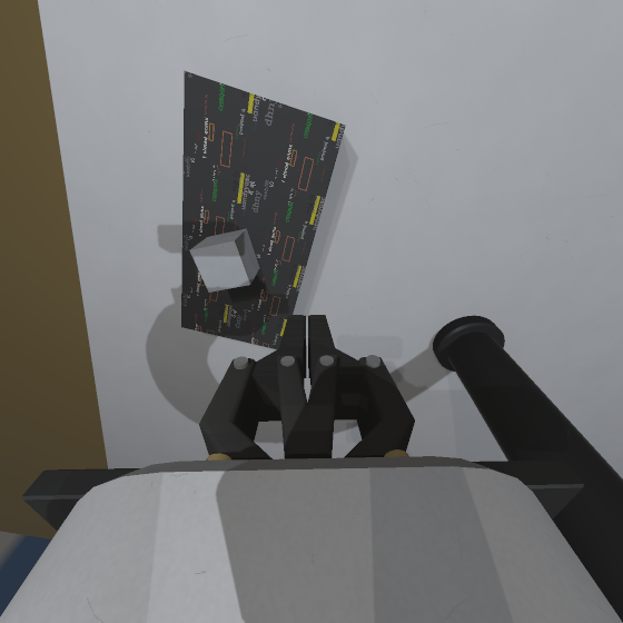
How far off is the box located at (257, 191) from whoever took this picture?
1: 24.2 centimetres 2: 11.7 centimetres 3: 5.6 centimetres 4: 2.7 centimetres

1

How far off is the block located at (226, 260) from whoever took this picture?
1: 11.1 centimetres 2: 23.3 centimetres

2

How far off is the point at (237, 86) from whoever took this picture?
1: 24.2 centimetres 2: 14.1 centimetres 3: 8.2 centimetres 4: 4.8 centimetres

1

